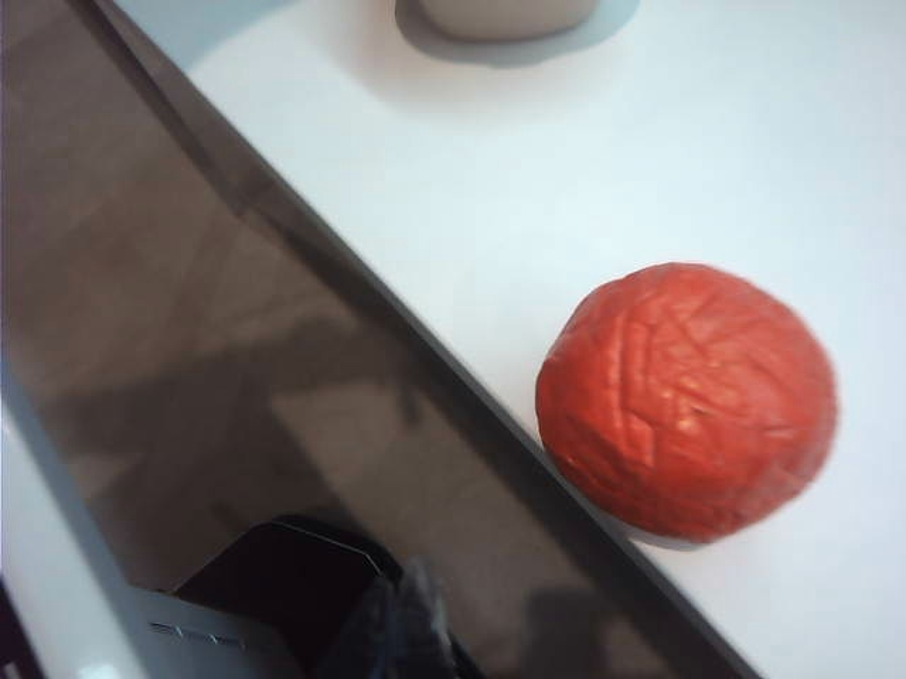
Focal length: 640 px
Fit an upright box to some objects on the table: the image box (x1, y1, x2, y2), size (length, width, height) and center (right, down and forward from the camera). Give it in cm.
1. red wrinkled ball: [537, 263, 837, 542], [6.8, 6.4, 6.4], [6.0, 2.2, 18.0] cm

